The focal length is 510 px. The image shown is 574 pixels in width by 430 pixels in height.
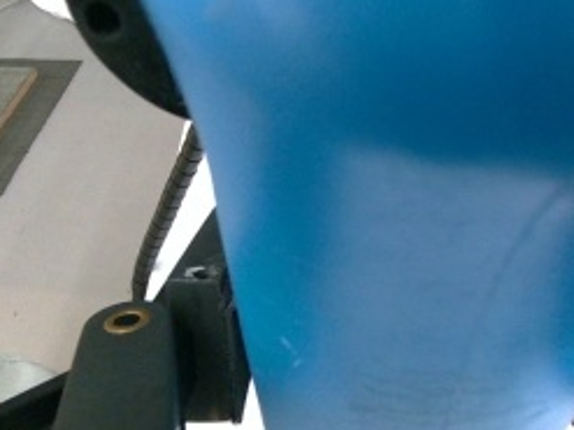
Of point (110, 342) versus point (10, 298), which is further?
point (10, 298)

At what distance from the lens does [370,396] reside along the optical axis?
6.7cm

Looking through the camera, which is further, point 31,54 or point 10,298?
point 31,54

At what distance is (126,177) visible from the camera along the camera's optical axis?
1.318 meters

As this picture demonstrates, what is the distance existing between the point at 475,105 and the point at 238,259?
1.38 inches

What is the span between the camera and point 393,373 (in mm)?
62

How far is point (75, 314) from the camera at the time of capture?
1.076 metres

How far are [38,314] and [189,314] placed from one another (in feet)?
3.710

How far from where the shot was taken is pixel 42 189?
4.286 ft

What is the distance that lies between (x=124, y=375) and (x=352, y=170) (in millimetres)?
39

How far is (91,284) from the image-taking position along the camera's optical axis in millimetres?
1122

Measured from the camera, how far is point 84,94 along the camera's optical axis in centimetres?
155.1

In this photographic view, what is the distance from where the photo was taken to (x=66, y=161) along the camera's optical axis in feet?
4.473

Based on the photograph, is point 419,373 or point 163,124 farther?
point 163,124

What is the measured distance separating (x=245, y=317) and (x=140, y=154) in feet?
4.478

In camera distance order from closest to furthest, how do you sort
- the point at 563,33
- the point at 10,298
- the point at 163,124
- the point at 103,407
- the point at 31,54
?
the point at 563,33 → the point at 103,407 → the point at 10,298 → the point at 163,124 → the point at 31,54

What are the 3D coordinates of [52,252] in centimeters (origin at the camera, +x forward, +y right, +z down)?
(118.1, -52.1, 8.2)

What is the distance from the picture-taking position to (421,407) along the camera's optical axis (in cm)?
6.7

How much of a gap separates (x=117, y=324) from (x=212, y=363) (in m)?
0.015

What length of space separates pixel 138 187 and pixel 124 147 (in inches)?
6.24

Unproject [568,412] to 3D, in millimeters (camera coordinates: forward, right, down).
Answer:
(74, 43, 30)

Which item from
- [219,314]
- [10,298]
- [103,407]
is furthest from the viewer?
[10,298]

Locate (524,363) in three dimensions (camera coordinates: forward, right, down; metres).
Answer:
(0.060, 0.029, 0.018)
